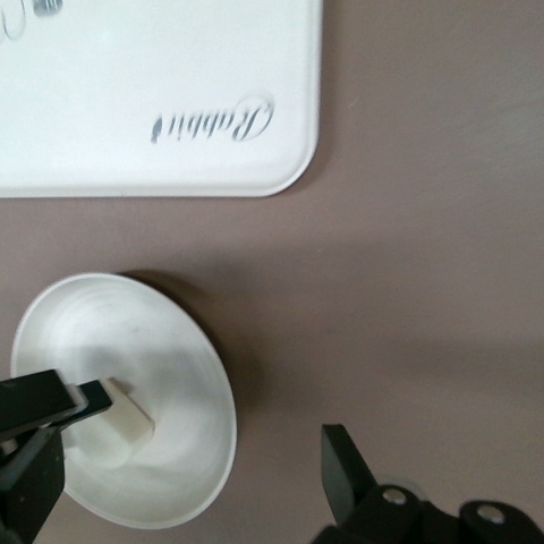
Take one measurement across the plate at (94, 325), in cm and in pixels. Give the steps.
Actual span ≈ 18.8 cm
Edge pixels: (74, 277), (187, 520)
Span in the image = √((187 - 74)² + (520 - 277)²) = 268 px
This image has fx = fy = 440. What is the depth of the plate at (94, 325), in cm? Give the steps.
Distance = focal length · actual span / span in the image = 440 · 18.8 / 268 = 30.9 cm
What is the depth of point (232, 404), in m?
0.284
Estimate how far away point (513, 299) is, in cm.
23.1
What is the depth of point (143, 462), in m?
0.341
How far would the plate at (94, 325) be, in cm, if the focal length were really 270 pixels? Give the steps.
Distance = focal length · actual span / span in the image = 270 · 18.8 / 268 = 18.9 cm
